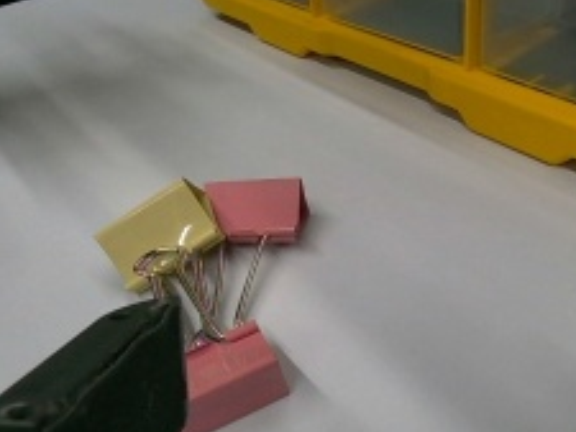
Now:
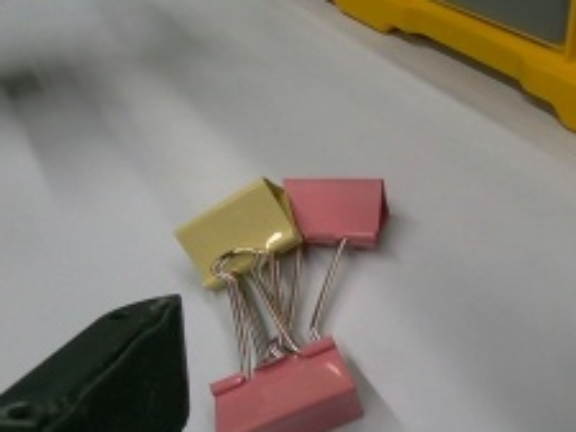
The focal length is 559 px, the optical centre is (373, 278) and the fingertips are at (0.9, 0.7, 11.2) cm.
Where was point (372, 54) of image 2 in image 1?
[290, 76]
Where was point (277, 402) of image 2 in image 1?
[202, 386]
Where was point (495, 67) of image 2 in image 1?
[404, 80]
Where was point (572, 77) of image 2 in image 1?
[473, 84]
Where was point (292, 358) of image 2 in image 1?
[216, 345]
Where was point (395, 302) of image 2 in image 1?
[319, 292]
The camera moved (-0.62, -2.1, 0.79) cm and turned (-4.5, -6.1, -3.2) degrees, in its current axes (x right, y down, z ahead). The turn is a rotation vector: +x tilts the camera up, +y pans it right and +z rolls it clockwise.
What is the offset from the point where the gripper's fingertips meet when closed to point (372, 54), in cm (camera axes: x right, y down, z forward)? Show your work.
Same point in image 1: (290, 76)
Lens distortion: small
Corrected for the turn = (290, 76) rotated by (4.5, 6.1, 3.2) degrees = (361, 24)
Shift in y = 24 − 54 = -30 px
Pixels from centre = 24 − 278 = -254 px
Depth = (focal length × move down − pixels from centre × move ahead) / shift = (559 × (-2.1) − (-254) × 0.79) / (-30) = (-1173.9 − (-200.66)) / (-30) = -973.24 / (-30) = 32.4 cm
Right of the camera = (x − centre x) × depth / focal length = (372 − 373) × 32.4 / 559 = -0.1 cm
Down from the camera = (y − centre y) × depth / focal length = (54 − 278) × 32.4 / 559 = -13.0 cm
Offset = (right, down, depth) − fingertips = (-0.1, -13.0, 32.4) − (0.9, 0.7, 11.2) = (-1.0, -13.7, 21.2) cm
Between the fingers? no
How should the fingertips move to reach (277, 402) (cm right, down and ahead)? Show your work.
Same point in image 1: (202, 386)
Lens distortion: small
Corrected for the turn = (202, 386) rotated by (4.5, 6.1, 3.2) degrees = (262, 331)
Shift in y = 331 − 402 = -71 px
Pixels from centre = 331 − 278 = 53 px
Depth = (focal length × move down − pixels from centre × move ahead) / shift = (559 × (-2.1) − 53 × 0.79) / (-71) = (-1173.9 − 41.87) / (-71) = -1215.77 / (-71) = 17.1 cm
Right of the camera = (x − centre x) × depth / focal length = (277 − 373) × 17.1 / 559 = -2.9 cm
Down from the camera = (y − centre y) × depth / focal length = (402 − 278) × 17.1 / 559 = 3.8 cm
Offset = (right, down, depth) − fingertips = (-2.9, 3.8, 17.1) − (0.9, 0.7, 11.2) = (-3.8, 3.1, 5.9) cm
Between the fingers? no
